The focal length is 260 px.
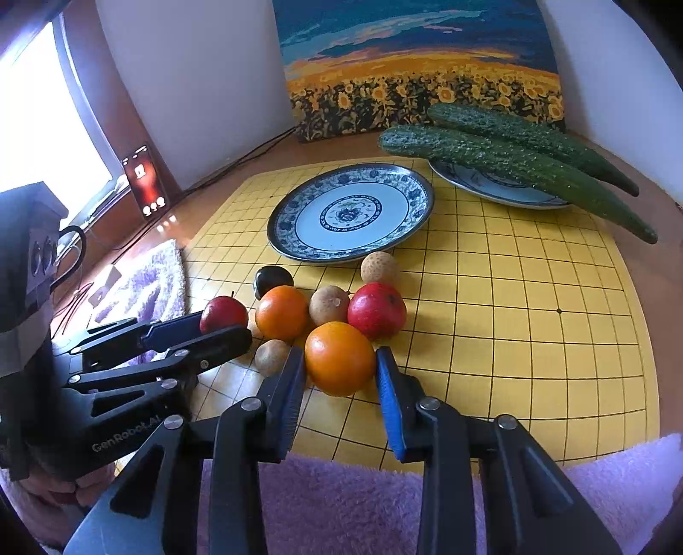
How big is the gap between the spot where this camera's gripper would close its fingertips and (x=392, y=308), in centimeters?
3.5

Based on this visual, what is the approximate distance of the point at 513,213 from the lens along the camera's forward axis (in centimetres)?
18.4

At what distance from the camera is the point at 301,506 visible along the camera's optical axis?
0.087 metres

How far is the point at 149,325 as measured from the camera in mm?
137

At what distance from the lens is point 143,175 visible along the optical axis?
1.302 ft

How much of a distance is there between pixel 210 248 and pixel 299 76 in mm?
360

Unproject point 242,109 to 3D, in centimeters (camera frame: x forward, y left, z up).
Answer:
(43.7, 21.2, 37.7)

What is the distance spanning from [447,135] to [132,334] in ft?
0.943

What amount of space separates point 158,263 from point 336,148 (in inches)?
11.95

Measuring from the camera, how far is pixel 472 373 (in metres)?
0.119

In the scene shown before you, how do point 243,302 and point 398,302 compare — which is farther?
point 243,302

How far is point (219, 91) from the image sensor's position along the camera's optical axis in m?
0.392

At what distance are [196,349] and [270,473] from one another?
0.073m

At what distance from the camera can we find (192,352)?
11.2 cm

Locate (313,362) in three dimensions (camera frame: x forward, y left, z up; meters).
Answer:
(0.109, 0.012, -0.033)

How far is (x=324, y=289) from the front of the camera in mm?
151

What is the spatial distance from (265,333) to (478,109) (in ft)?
1.033

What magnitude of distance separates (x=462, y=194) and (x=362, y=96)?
0.284m

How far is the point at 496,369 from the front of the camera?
0.116 m

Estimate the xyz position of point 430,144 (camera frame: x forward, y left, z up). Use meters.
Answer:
(0.204, -0.080, 0.129)

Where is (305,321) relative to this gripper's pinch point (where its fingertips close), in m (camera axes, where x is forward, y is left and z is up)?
(0.022, 0.022, 0.016)

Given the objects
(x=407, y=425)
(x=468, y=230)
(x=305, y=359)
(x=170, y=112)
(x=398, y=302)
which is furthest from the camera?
(x=170, y=112)

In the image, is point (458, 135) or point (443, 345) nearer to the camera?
point (443, 345)

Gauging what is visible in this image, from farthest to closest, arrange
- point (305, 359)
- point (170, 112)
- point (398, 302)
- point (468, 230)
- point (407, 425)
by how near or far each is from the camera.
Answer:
point (170, 112) → point (468, 230) → point (398, 302) → point (305, 359) → point (407, 425)

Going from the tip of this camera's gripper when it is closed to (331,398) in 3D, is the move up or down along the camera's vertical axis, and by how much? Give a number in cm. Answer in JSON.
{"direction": "down", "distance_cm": 2.3}

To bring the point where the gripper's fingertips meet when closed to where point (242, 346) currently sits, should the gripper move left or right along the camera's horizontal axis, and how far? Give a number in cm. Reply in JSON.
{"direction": "left", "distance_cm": 5.9}

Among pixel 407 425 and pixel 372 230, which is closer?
pixel 407 425
